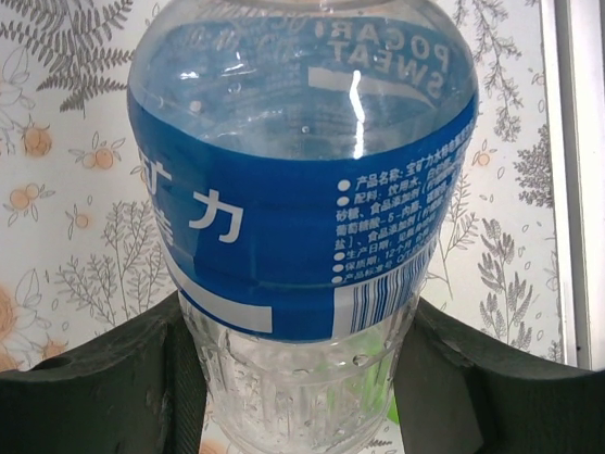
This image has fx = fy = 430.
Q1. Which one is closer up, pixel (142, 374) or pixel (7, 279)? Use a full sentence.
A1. Pixel (142, 374) and pixel (7, 279) differ in depth, and the closer of them is pixel (142, 374).

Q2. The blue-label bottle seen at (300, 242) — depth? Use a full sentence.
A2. The camera depth at the blue-label bottle seen at (300, 242) is 2.6 inches.

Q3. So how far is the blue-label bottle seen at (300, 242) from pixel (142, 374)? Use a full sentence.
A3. In the real scene, the blue-label bottle seen at (300, 242) and pixel (142, 374) are separated by 1.7 inches, point to point.

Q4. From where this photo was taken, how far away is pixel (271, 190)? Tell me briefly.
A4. In camera coordinates, pixel (271, 190) has a depth of 2.4 inches.

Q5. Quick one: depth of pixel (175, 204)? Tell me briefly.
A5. Measured from the camera, pixel (175, 204) is 2.8 inches away.

